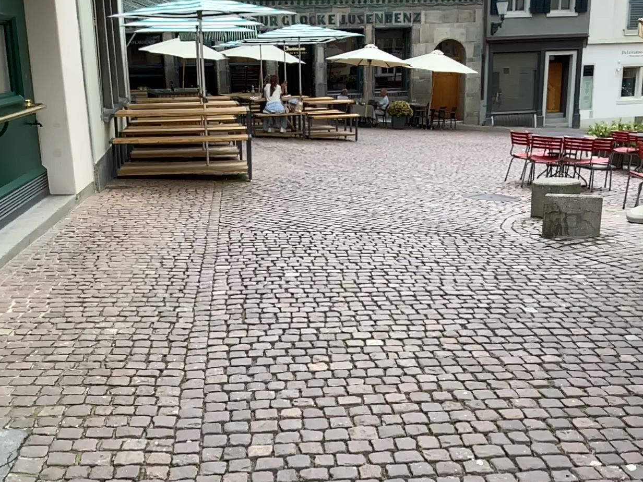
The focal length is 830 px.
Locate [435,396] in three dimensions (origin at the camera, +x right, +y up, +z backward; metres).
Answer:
(0.51, -0.69, -3.70)

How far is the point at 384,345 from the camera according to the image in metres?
4.38

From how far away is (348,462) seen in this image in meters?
3.09

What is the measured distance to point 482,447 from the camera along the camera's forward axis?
3.19 m

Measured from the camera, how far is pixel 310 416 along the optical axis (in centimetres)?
351

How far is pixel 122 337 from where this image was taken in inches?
175

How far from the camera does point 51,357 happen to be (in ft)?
13.6

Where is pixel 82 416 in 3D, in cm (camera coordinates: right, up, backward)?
(-100, -74, -347)

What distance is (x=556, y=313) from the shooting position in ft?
16.2

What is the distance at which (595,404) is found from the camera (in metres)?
3.60

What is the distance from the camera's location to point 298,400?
3.67m
